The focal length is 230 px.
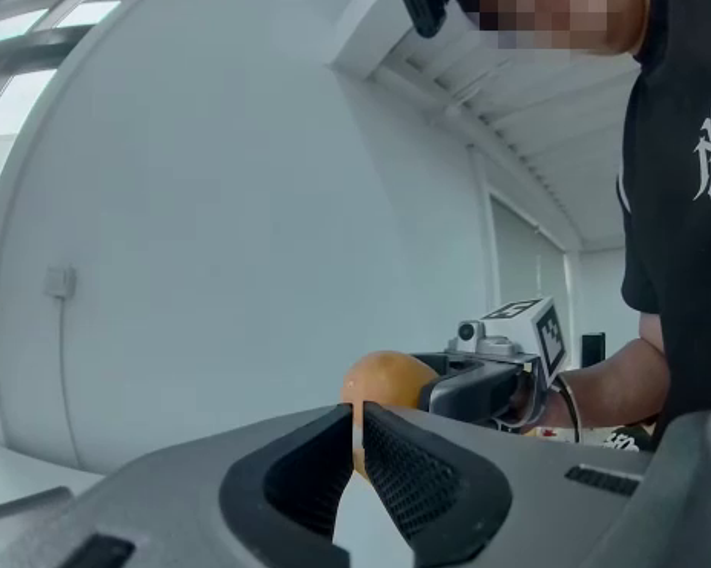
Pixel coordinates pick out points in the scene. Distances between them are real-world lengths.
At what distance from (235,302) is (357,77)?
1342 millimetres

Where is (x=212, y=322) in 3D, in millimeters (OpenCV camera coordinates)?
(-421, 112, 607)

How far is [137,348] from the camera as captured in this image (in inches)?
18.98

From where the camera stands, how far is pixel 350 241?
2.966ft

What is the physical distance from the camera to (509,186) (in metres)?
2.108

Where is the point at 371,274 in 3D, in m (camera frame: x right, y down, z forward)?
(0.066, -0.038, 0.942)

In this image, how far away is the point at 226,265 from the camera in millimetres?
647

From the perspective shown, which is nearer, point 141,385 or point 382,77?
point 141,385

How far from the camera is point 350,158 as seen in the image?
95.9 centimetres

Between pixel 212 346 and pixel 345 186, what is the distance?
780 mm

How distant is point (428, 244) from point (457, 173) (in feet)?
2.341

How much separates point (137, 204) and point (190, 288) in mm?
316

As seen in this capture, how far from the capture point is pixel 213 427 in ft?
1.826

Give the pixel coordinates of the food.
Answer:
(380,375)

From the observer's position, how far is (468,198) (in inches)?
58.69

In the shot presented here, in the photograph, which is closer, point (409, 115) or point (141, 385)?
point (141, 385)

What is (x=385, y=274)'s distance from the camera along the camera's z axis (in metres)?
0.985

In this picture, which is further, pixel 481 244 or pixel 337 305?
pixel 481 244
